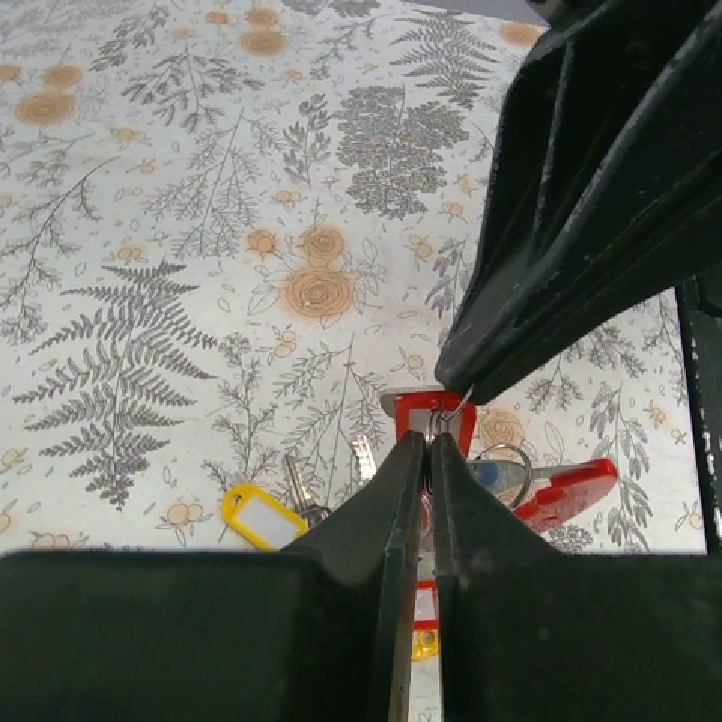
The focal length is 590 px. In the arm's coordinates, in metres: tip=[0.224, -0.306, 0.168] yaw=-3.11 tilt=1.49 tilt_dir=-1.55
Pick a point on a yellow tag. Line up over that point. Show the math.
Yellow tag: pixel (251, 512)
Where the gripper would land: (394, 593)
Error right in the image ≈ -0.072 m
Error up in the image ≈ 0.036 m
Image right, in the arm's axes = (cos(yaw), sin(yaw)) = (cos(-3.11), sin(-3.11)) = (-1.000, -0.032)
Image up, in the arm's axes = (-sin(yaw), cos(yaw)) = (0.032, -1.000)
Move = error right * image right + error up * image up = -0.072 * (-1.000, -0.032) + 0.036 * (0.032, -1.000) = (0.073, -0.034) m
Target = tip + move = (0.224, -0.306) + (0.073, -0.034) = (0.297, -0.340) m
Distance to move = sqrt(0.073^2 + (-0.034)^2) = 0.081 m
Lined up already (within 0.02 m)? 0.081 >= 0.02, so no
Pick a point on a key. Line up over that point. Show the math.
Key: pixel (309, 512)
Where the gripper would land: (394, 593)
Error right in the image ≈ -0.044 m
Error up in the image ≈ 0.037 m
Image right, in the arm's axes = (cos(yaw), sin(yaw)) = (cos(-3.11), sin(-3.11)) = (-1.000, -0.032)
Image up, in the arm's axes = (-sin(yaw), cos(yaw)) = (0.032, -1.000)
Move = error right * image right + error up * image up = -0.044 * (-1.000, -0.032) + 0.037 * (0.032, -1.000) = (0.045, -0.036) m
Target = tip + move = (0.224, -0.306) + (0.045, -0.036) = (0.269, -0.342) m
Distance to move = sqrt(0.045^2 + (-0.036)^2) = 0.058 m
Lined up already (within 0.02 m)? 0.058 >= 0.02, so no
